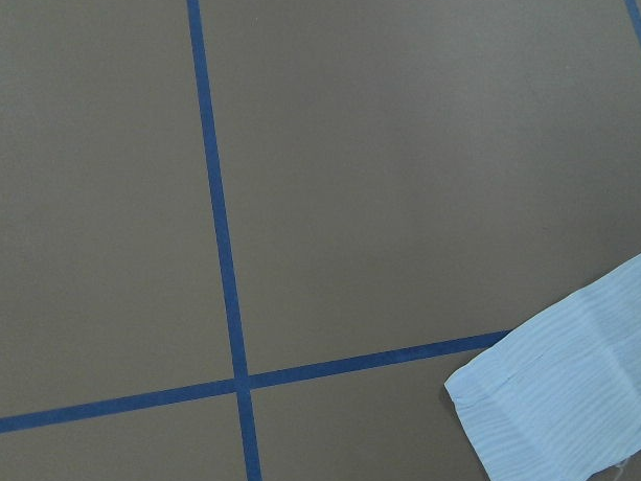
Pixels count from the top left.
The real-world distance between the spot at column 73, row 27 and the spot at column 523, row 109 is approximately 0.38 meters.
The real-world distance between the spot at column 396, row 295 and the spot at column 544, row 284 is approximately 0.12 meters.
The real-world distance between the spot at column 231, row 219 and the spot at column 196, row 202 is approximately 0.03 meters.
In camera coordinates, the spot at column 544, row 284 has a depth of 0.39 meters.
The estimated depth of the spot at column 196, row 202 from the camera is 0.38 meters.
The spot at column 547, row 113 has a depth from the camera of 0.42 meters.
Seen from the camera, the spot at column 231, row 219 lies at a depth of 0.38 meters.
The estimated depth of the spot at column 73, row 27 from the camera is 0.40 meters.
